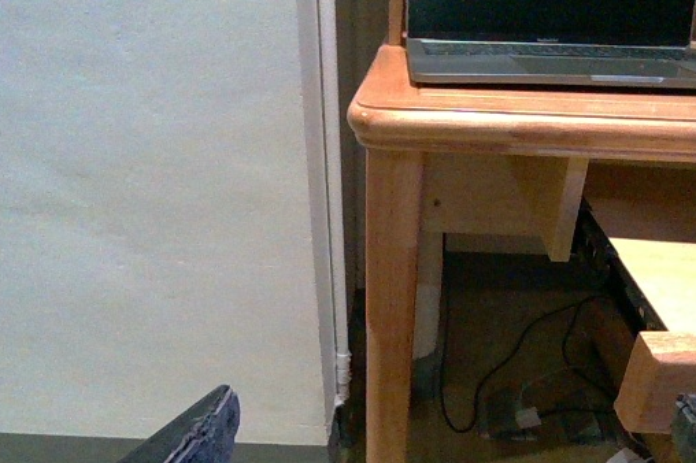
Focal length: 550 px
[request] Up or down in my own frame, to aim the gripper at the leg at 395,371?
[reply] down
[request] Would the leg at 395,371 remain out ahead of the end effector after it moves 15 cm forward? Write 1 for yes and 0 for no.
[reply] 1
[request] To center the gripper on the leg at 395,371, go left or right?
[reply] left
